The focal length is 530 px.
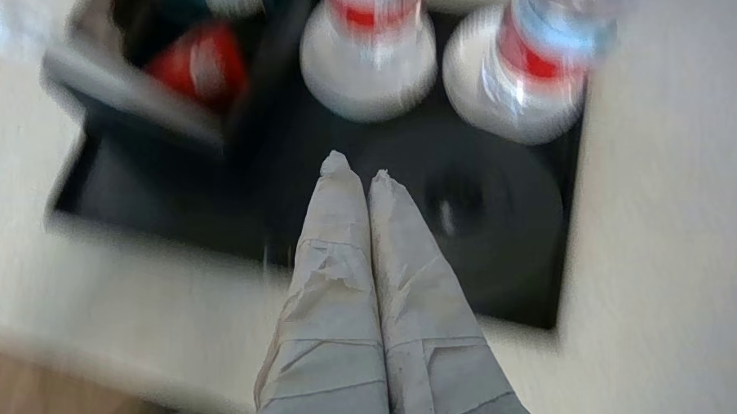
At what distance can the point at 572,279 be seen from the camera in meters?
0.338

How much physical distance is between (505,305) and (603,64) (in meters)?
0.194

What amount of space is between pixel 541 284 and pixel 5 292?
0.354 m

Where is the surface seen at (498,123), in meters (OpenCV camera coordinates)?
(0.082, -0.053, 0.348)

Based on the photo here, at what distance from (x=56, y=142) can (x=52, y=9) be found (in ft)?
0.423

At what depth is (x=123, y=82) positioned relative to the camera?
293mm

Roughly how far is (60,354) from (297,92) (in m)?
0.237

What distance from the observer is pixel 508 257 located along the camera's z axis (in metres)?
0.322

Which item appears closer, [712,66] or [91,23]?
[91,23]

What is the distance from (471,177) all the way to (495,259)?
2.11 inches

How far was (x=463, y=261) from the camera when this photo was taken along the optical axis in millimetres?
320

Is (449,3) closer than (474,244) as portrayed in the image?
No

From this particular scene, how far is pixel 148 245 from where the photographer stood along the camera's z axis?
34.6 centimetres

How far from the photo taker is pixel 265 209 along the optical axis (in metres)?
0.349

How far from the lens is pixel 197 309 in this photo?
33.2 cm

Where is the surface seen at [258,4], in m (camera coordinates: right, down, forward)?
(-0.072, -0.131, 0.338)

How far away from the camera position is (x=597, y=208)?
0.355 metres

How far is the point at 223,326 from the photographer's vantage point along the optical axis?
1.077ft

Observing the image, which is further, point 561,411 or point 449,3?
point 449,3

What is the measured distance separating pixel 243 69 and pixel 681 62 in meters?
0.310

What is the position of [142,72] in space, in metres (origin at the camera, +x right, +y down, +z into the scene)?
(-0.139, -0.083, 0.314)
